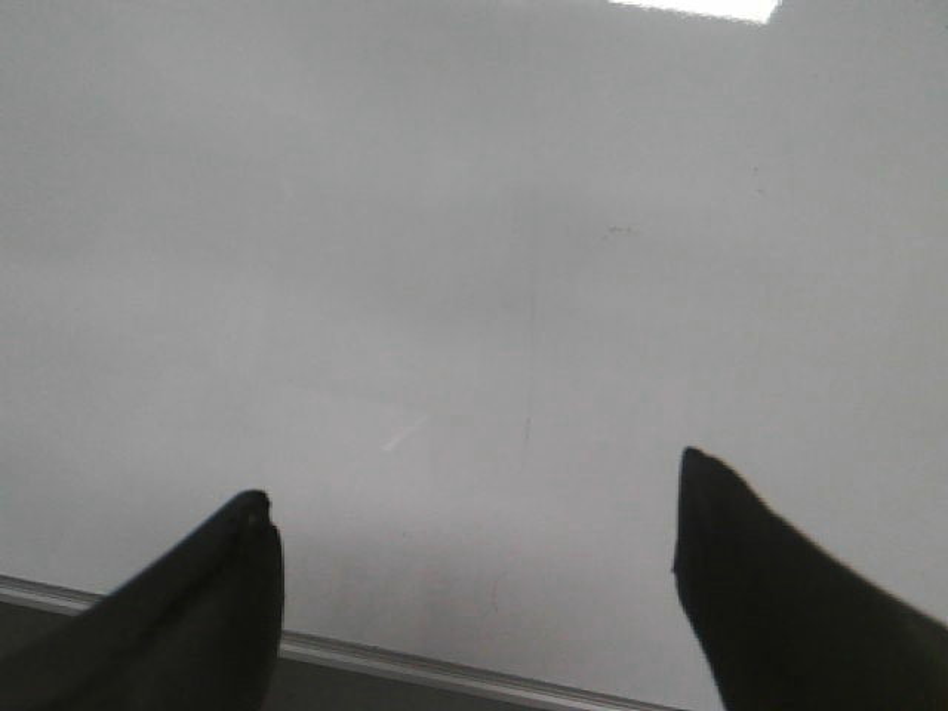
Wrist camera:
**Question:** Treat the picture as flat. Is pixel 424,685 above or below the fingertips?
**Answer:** Pixel 424,685 appears below the fingertips in the picture.

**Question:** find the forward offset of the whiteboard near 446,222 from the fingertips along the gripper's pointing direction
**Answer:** 18.7 centimeters or so.

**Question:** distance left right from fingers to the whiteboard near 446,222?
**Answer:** Best guess: 1.4 centimeters to the left.

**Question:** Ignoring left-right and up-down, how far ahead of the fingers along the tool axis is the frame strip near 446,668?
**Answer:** Around 19.9 centimeters forward.

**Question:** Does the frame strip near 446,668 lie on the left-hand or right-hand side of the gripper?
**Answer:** left

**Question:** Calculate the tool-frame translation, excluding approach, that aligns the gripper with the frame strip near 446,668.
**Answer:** Move 1.6 centimeters to the left and 22.3 centimeters down.

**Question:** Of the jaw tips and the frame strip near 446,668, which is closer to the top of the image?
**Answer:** The jaw tips are nearer the top of the image than the frame strip near 446,668.

